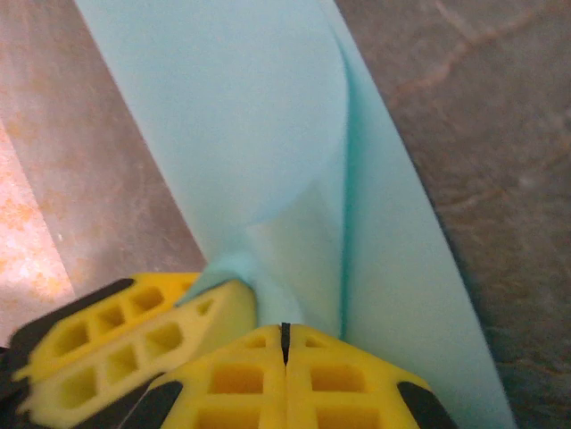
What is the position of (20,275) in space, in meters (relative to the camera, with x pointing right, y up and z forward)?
(-0.467, -0.111, 0.601)

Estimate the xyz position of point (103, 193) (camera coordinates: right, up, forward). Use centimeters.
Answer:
(-12.0, 1.2, 22.4)

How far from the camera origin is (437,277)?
2.52 inches

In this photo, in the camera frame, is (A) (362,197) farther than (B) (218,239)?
No

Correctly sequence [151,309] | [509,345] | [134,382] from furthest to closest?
1. [151,309]
2. [134,382]
3. [509,345]

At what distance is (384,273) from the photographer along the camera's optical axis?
7.4 cm

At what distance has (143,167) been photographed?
0.158 metres

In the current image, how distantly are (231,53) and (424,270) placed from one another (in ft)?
0.224

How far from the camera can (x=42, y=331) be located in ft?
0.367

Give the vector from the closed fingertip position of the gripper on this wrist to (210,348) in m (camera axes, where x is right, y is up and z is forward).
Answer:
(-0.022, -0.003, 0.003)

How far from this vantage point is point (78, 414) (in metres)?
0.086

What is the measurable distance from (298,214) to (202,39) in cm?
5.5

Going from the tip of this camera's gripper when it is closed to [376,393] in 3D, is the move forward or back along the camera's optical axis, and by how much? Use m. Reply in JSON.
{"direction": "back", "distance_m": 0.033}

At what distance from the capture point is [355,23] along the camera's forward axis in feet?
0.198

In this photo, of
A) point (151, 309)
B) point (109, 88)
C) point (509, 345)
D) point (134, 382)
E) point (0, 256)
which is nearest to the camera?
point (509, 345)

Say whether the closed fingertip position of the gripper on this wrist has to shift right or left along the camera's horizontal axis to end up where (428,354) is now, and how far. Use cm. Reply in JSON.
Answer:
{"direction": "right", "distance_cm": 2.8}

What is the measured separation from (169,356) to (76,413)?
0.081ft

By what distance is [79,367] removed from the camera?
0.097 metres

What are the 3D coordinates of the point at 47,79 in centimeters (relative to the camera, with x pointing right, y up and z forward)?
(-16.7, 9.1, 23.8)

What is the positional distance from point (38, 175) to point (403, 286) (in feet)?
1.646

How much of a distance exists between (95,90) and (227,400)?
6.72 inches

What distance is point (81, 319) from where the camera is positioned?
0.112 metres

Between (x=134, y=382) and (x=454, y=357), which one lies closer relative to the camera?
(x=454, y=357)

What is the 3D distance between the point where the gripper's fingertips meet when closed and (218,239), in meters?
0.046

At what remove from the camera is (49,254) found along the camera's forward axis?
2.057 feet

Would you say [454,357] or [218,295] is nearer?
[454,357]

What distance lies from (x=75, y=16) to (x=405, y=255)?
18.1 cm
